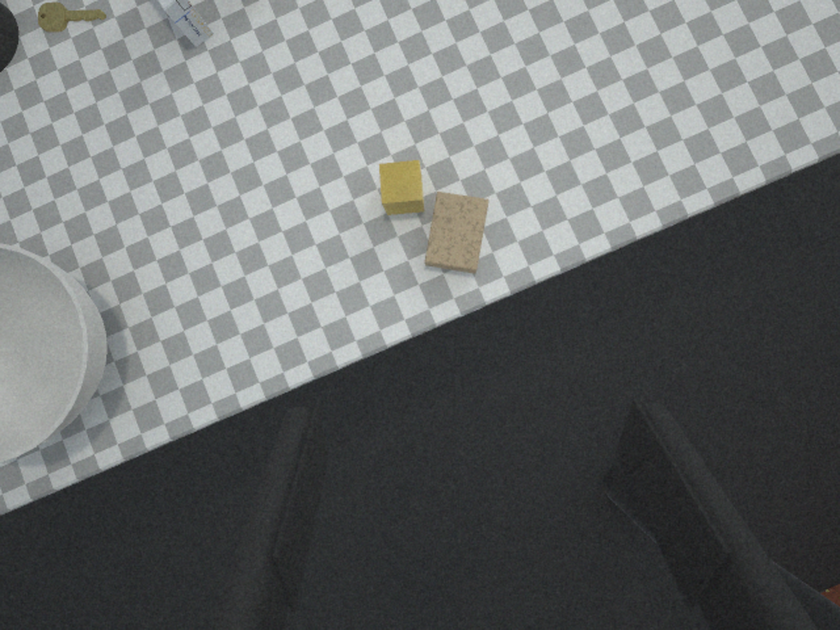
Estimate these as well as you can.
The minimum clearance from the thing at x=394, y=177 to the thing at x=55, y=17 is 258mm.
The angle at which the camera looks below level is 85 deg.
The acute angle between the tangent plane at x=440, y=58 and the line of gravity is 90 deg.
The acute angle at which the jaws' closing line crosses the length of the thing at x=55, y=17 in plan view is 1 deg.
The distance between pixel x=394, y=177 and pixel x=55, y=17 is 307mm.
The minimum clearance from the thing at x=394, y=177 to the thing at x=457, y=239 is 8mm.
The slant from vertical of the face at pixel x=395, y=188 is 90 deg.
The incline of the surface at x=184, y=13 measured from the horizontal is 90 deg.
